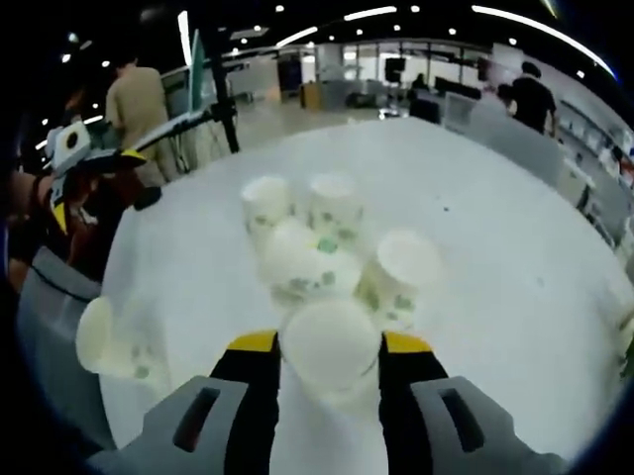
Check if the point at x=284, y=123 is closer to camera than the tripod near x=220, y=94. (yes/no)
No.
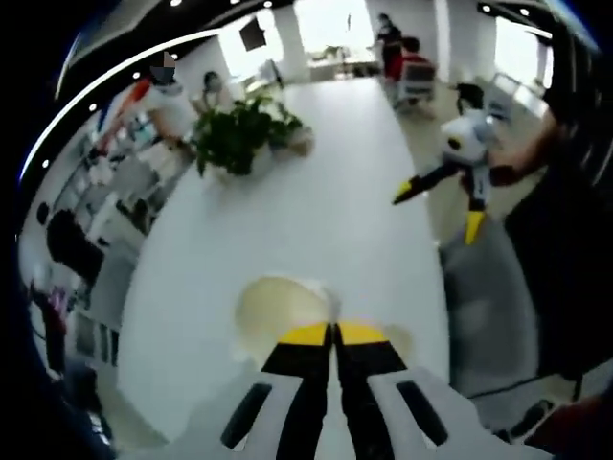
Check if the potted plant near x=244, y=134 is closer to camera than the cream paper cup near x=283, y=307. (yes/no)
No.
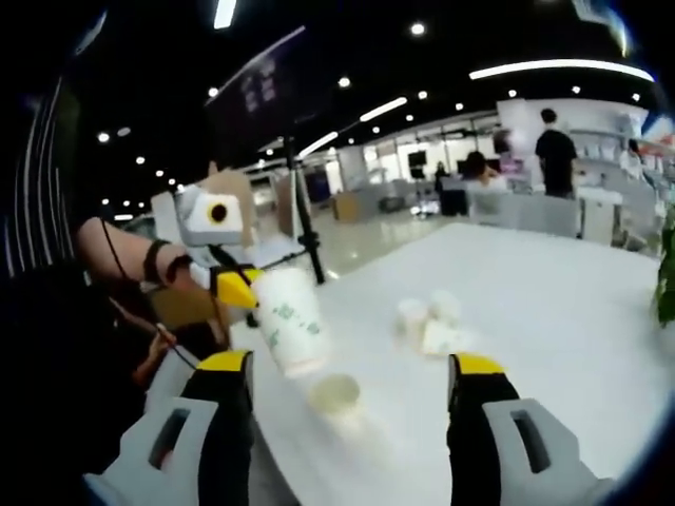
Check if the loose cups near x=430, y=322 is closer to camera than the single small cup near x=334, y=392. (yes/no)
No.
